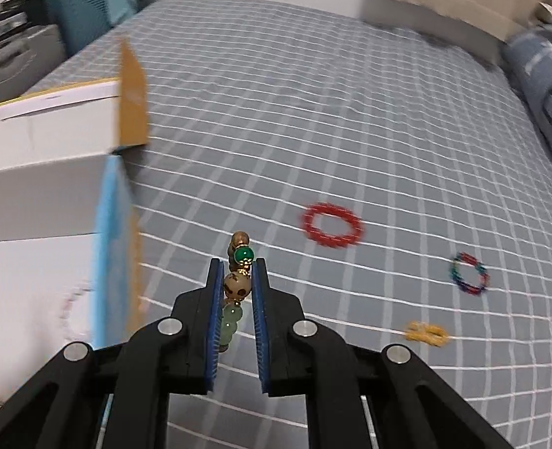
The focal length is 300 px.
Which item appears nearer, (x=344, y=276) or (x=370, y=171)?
(x=344, y=276)

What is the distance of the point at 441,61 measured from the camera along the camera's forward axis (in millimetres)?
775

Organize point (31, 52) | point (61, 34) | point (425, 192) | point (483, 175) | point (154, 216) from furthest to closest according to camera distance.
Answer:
point (61, 34) > point (31, 52) > point (483, 175) > point (425, 192) > point (154, 216)

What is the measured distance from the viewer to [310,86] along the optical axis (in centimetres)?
63.1

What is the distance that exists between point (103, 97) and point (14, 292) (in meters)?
0.338

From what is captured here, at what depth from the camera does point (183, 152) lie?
1.460 ft

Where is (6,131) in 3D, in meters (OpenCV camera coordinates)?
(-0.481, -0.155, 0.365)

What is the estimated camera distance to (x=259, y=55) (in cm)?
71.7

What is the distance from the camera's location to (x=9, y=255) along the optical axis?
279 millimetres

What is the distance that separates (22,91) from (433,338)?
1.076 m

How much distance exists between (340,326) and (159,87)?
0.590 meters

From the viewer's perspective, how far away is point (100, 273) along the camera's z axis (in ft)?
0.590

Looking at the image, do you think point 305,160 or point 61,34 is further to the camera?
point 61,34

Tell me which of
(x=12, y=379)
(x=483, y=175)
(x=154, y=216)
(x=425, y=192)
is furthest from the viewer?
(x=483, y=175)

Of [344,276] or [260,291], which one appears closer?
[260,291]

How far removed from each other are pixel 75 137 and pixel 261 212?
0.345m

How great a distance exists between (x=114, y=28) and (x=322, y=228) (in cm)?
99.9

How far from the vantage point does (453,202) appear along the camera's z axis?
440 mm

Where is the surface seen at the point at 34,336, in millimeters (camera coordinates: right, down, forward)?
(-253, 131, 234)

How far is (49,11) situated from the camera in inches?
23.16

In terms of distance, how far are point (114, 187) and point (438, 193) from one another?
1.508 ft

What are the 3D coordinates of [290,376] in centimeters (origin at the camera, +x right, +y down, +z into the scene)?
(0.4, 3.6, 6.6)

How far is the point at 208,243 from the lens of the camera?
34.2 centimetres
